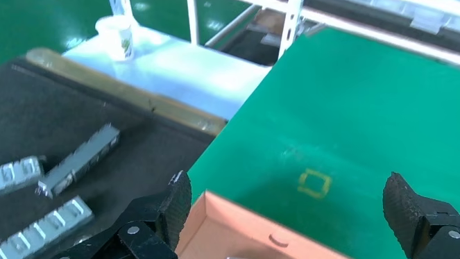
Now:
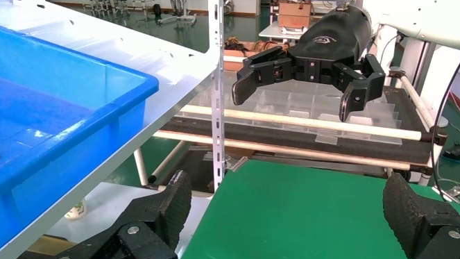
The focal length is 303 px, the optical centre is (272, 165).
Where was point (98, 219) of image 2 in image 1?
[146, 66]
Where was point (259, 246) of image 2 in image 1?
[330, 119]
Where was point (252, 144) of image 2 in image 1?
[330, 18]
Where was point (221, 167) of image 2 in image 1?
[293, 29]
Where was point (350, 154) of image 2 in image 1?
[451, 49]
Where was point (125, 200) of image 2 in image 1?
[177, 53]
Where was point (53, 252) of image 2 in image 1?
[95, 85]
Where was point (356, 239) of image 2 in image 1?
[454, 139]
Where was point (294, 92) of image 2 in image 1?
out of view
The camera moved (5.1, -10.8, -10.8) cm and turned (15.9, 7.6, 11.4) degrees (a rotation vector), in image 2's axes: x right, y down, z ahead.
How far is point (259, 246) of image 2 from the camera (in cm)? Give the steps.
Same point in image 1: (330, 119)
Lens distortion: small
With the camera's turn undone = (330, 119) rotated by (-15.9, -7.6, -11.4) degrees = (287, 197)
Shift in y = 197 - 246 = -49 px
Pixels from centre = 197 - 165 = 32 px
Depth = (focal length * move down - pixels from centre * move ahead) / shift = (303 * (-10.8) - 32 * (-10.8)) / (-49) = (-3272.4 - (-345.6)) / (-49) = -2926.8 / (-49) = 59.7 cm
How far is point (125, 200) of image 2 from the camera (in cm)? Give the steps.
Same point in image 1: (177, 53)
Lens distortion: small
With the camera's turn undone = (177, 53) rotated by (-15.9, -7.6, -11.4) degrees = (125, 162)
Shift in y = 162 - 200 = -38 px
Pixels from centre = 162 - 165 = -3 px
Depth = (focal length * move down - pixels from centre * move ahead) / shift = (303 * (-10.8) - (-3) * (-10.8)) / (-38) = (-3272.4 - 32.4) / (-38) = -3304.8 / (-38) = 87.0 cm
